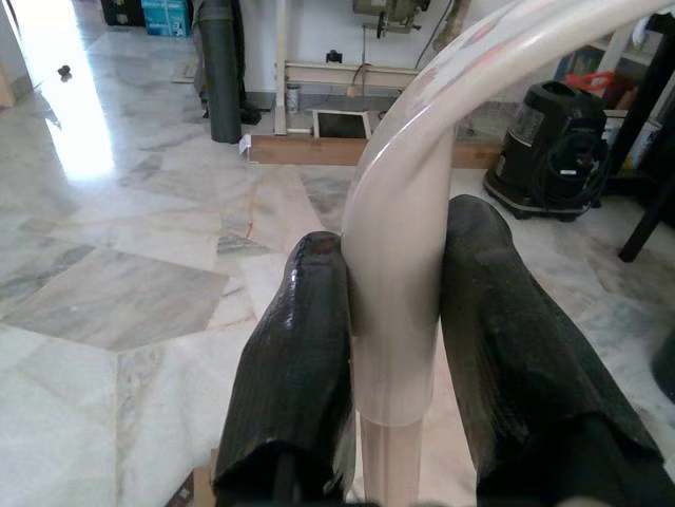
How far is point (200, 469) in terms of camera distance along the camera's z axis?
0.72 metres

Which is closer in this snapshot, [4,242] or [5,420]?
[5,420]

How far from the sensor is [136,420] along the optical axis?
800mm

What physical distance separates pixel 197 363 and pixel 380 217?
0.93 m

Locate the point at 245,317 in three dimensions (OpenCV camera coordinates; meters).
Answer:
(-0.225, 0.172, 1.019)

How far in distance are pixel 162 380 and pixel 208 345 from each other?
0.12m

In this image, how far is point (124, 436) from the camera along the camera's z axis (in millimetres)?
776

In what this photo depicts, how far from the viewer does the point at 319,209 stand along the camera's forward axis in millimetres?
1429

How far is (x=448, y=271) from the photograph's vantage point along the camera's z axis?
0.08 meters

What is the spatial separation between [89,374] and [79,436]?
134 millimetres

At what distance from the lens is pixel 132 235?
4.027 feet

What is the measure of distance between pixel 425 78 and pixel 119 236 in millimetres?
1322

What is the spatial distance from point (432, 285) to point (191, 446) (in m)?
0.83

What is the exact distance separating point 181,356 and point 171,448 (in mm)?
201

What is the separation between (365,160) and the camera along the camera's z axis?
78mm

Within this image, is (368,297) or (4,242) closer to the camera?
(368,297)

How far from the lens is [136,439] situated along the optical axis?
30.42 inches

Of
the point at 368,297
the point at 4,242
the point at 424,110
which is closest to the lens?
the point at 424,110

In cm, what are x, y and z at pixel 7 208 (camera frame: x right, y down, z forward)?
(-99.7, -11.1, 127.6)

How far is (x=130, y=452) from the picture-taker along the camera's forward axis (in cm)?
75.4

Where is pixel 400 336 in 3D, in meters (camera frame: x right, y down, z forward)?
(0.013, 0.019, 0.091)

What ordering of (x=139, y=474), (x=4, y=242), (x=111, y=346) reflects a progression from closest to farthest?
(x=139, y=474) < (x=111, y=346) < (x=4, y=242)

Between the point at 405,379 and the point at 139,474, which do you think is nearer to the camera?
the point at 405,379
